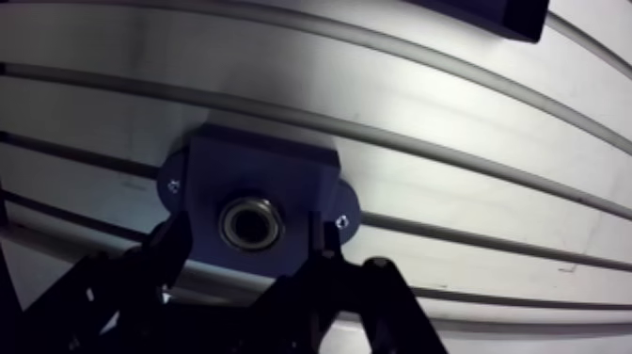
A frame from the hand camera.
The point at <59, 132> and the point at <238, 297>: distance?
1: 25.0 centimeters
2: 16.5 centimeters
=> 2
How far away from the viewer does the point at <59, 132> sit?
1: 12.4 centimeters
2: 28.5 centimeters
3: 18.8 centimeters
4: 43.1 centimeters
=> 3
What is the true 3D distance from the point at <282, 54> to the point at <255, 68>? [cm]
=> 1.6 centimeters.
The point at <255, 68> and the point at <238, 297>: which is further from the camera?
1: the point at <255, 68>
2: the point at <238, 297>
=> 2
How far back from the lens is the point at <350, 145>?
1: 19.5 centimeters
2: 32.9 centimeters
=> 1
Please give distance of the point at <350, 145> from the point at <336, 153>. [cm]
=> 1.0 centimeters.
